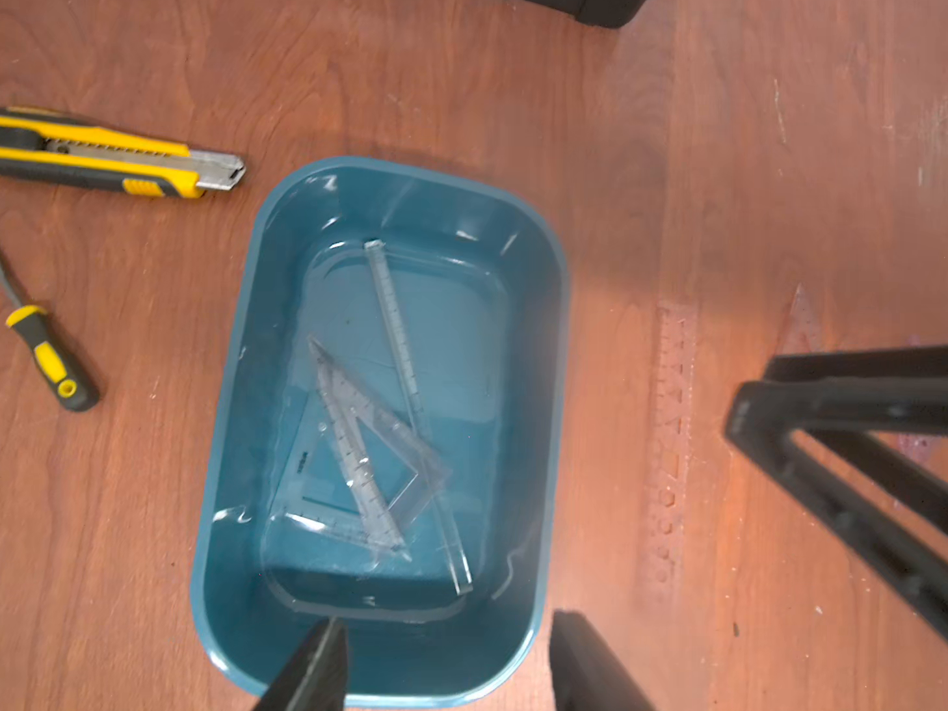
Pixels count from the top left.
What side-to-side motion aligns the claw with the black-and-yellow screwdriver (m)?
=> 0.209 metres left.
Distance of the black-and-yellow screwdriver from the lens (m)?
=> 0.239 metres.
which way to nudge the arm for the yellow utility knife @ (31, 144), left or right
=> Left.
What depth does the camera see the yellow utility knife @ (31, 144) at (m)?
=> 0.243 metres.
distance left right from fingers to the teal storage box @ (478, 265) (m)?
=> 0.015 metres right.
Along the approach direction, how far must the gripper still advance to reach the teal storage box (m)?
=> 0.234 metres.
What up/down adjustment of the end effector, in its own frame, centers it on the teal storage box (m)?
=> 0.016 metres up.
